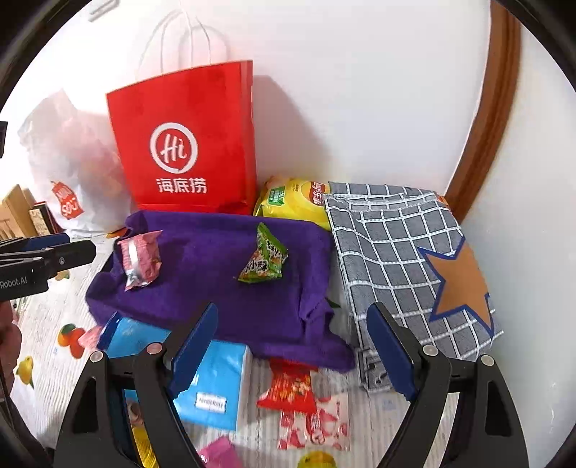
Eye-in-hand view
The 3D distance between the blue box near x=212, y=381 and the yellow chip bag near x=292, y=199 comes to 30.1 cm.
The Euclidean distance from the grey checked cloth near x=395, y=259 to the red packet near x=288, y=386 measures 24.0 cm.
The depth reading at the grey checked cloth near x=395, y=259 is 31.6 cm.
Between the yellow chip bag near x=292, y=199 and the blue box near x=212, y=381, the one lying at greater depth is the yellow chip bag.
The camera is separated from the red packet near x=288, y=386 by 18.2 cm.
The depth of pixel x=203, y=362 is 16.8 cm.
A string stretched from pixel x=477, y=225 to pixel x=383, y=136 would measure 30.5 cm.
